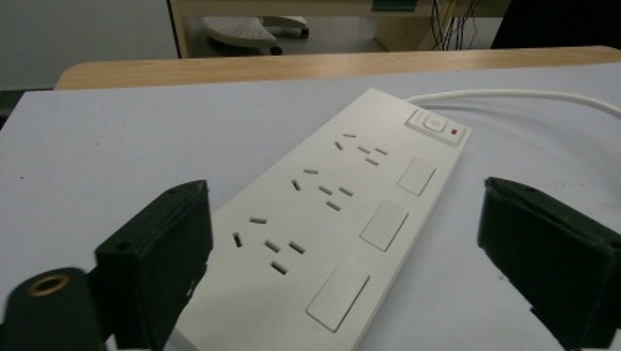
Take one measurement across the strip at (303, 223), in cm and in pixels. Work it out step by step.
Actual size ≈ 8.5 cm
Edge pixels: (242, 191), (396, 272)
Size in pixels = sqrt((396 - 242)^2 + (272 - 191)^2) = 174 px
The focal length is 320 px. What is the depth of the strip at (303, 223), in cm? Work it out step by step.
Distance from the camera = focal length * actual size / size in pixels = 320 * 8.5 / 174 = 15.6 cm
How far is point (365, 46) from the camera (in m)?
1.83
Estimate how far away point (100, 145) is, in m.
0.21
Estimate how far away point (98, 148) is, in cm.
21.0
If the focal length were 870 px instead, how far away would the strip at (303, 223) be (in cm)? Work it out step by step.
Distance from the camera = focal length * actual size / size in pixels = 870 * 8.5 / 174 = 42.5 cm
